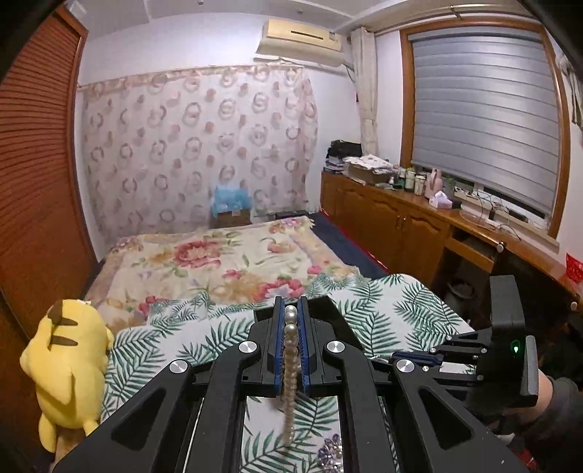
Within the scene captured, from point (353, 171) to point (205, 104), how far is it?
1.469 metres

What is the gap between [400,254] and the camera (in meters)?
1.526

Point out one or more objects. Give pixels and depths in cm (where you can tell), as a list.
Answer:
- shuttered window (485, 116)
- yellow plush toy (69, 368)
- wooden cabinet (394, 226): 154.8 cm

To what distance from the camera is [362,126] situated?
1941 mm

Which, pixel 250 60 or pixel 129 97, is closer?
pixel 129 97

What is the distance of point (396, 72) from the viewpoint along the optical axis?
4.836 ft

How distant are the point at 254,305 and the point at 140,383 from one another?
573 mm

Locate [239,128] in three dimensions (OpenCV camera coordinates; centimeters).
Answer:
(-47.7, -110.0, 181.6)

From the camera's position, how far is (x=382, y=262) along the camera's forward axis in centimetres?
172.4

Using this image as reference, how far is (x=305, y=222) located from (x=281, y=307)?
145.4 cm

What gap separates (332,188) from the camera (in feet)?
7.248

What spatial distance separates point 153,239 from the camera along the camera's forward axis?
121.9 centimetres

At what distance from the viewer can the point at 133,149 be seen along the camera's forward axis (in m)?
1.472

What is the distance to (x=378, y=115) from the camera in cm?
186.7

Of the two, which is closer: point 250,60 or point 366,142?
point 250,60

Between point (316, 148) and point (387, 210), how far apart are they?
1072 mm

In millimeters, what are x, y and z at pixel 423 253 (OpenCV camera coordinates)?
(894, 38, 1327)

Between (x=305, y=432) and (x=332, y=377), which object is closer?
(x=332, y=377)
